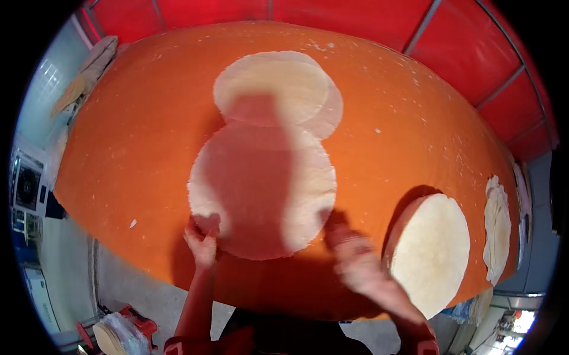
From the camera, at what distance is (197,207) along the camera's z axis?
1.361 ft

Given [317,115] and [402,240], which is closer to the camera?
[402,240]

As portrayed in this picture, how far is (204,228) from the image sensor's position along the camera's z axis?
40.0 centimetres

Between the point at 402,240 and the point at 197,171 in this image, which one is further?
the point at 197,171

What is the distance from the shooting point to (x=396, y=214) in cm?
44.1

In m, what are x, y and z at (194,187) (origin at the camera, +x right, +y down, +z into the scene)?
(-0.237, -0.010, 0.424)

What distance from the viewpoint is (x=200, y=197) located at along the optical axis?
42.0 cm

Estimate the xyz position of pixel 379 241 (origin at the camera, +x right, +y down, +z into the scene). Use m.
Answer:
(0.245, 0.133, 0.427)

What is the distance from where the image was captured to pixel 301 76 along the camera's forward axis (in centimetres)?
52.2

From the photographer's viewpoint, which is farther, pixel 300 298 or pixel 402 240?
pixel 300 298

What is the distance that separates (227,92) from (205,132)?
0.501 ft

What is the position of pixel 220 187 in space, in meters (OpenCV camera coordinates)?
(-0.165, -0.008, 0.428)

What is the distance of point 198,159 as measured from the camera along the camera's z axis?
0.438 metres

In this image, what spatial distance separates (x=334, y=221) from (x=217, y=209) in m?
0.288

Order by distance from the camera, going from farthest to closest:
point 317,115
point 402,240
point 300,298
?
point 317,115 → point 300,298 → point 402,240

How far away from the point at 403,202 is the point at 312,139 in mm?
325

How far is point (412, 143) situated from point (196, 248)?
0.708 meters

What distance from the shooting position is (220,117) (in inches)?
18.48

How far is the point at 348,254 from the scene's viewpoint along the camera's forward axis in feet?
0.899

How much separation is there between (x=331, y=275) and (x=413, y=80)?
95.6 cm

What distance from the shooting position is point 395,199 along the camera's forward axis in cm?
45.8

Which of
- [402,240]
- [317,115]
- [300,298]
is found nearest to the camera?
[402,240]

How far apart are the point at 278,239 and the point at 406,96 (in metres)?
0.750
